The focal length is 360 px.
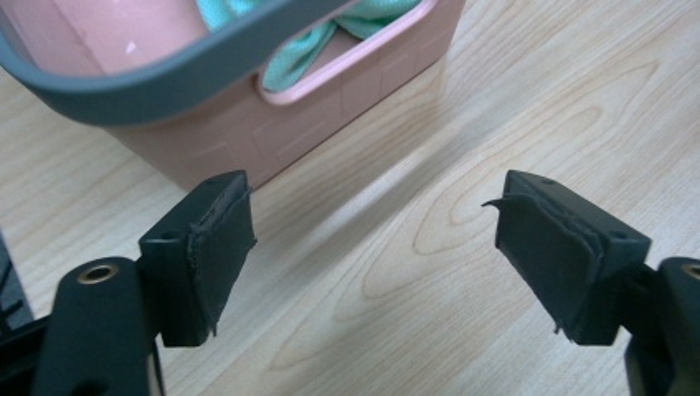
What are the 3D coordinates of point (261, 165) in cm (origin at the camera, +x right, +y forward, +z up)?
(-3.9, 15.8, 1.4)

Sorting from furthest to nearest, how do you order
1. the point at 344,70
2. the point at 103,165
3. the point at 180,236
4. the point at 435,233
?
the point at 103,165 → the point at 435,233 → the point at 344,70 → the point at 180,236

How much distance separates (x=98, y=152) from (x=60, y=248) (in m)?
0.052

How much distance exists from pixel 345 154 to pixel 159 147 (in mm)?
88

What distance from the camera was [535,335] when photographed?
143 mm

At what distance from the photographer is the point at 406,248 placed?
160 mm

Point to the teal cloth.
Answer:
(289, 61)

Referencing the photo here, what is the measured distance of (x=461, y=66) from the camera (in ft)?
0.658

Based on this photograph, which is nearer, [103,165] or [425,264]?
[425,264]

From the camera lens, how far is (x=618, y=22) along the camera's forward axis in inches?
8.22

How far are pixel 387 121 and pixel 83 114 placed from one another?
0.431 feet

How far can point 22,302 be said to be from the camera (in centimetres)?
16.1

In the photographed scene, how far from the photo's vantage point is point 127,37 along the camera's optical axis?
21.7 centimetres

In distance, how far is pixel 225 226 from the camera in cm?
8.6

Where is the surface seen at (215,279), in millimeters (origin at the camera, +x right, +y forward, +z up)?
(-30, 80, -18)

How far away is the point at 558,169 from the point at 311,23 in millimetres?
136

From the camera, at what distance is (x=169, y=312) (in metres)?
0.073

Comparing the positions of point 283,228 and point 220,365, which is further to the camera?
point 283,228
